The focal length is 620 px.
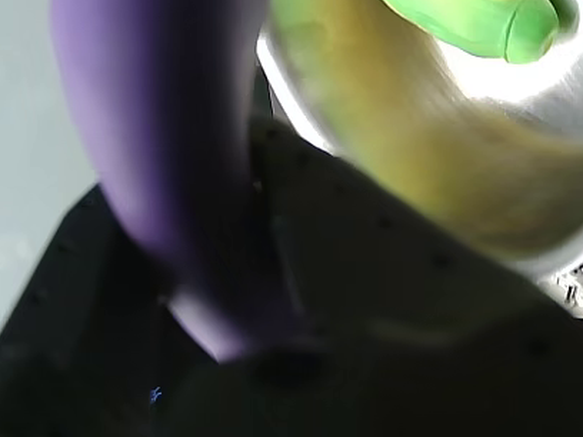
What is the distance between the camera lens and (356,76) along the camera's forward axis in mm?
299

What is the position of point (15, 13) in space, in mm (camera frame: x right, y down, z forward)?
(-212, -157, 415)

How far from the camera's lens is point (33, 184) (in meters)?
0.507

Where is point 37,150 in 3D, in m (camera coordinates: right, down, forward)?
(-0.217, -0.057, 0.492)

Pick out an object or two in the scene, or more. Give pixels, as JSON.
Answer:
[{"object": "brinjal", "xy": [166, 123]}]

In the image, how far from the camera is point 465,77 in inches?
11.66

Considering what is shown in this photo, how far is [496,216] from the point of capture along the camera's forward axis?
0.242m

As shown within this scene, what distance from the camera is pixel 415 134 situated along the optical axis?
294 mm

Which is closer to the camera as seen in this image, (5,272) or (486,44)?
(486,44)

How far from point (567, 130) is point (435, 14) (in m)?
0.083

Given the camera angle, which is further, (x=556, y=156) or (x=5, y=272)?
(x=5, y=272)

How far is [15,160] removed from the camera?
0.485 meters

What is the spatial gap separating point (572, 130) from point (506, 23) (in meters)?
0.064

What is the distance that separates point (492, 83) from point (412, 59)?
0.143 ft

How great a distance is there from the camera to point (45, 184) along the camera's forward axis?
1.683 ft

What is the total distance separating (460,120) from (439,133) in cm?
1.4

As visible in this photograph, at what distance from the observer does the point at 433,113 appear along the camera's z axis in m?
0.299
